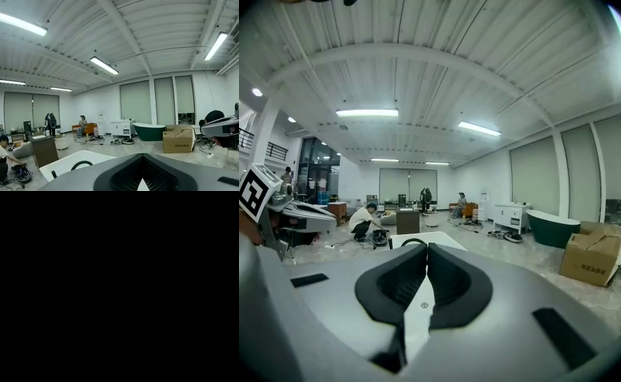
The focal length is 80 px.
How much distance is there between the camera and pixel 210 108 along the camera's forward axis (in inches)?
82.72

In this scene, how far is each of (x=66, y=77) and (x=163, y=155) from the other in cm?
484.2

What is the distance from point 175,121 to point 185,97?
3.780 feet

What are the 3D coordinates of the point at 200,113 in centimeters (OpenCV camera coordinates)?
(311.2, 57.9, 230.3)

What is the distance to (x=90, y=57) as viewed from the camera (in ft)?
8.872

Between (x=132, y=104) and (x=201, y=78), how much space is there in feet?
10.780

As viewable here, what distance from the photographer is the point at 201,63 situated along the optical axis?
2.354 m

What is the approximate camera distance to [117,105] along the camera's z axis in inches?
167.10

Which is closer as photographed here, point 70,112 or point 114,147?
point 114,147

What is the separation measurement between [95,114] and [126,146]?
2.909 meters

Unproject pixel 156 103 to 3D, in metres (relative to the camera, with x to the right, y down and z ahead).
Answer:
(1.563, 0.300, 3.425)

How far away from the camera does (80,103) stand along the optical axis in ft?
18.789

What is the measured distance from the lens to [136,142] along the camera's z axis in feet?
9.095

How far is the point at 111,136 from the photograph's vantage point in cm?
365.6

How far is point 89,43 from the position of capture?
2130 mm

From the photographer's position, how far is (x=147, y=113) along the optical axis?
11.740ft

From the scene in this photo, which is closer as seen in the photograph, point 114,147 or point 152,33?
point 152,33

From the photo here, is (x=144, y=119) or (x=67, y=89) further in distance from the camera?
(x=67, y=89)

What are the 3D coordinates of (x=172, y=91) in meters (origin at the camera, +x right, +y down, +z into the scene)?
(2.182, -0.223, 3.133)

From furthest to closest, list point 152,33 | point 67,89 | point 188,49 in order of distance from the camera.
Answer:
point 67,89
point 188,49
point 152,33

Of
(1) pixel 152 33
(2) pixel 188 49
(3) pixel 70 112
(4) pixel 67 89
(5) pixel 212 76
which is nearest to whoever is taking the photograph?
(1) pixel 152 33

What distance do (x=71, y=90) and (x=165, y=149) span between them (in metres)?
5.161

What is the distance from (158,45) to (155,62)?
883 mm
